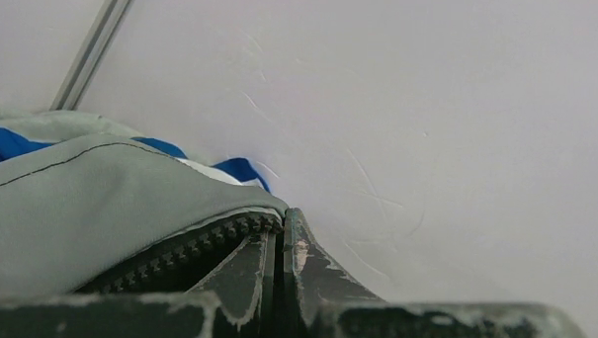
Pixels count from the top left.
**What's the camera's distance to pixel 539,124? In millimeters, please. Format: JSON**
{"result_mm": 641}

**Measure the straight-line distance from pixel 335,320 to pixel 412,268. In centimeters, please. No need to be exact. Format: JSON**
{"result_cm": 74}

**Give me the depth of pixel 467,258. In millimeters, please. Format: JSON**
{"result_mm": 711}

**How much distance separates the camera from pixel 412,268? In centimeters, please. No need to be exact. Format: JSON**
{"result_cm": 73}

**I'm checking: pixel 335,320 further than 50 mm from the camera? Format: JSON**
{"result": false}

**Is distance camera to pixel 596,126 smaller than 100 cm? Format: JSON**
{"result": true}

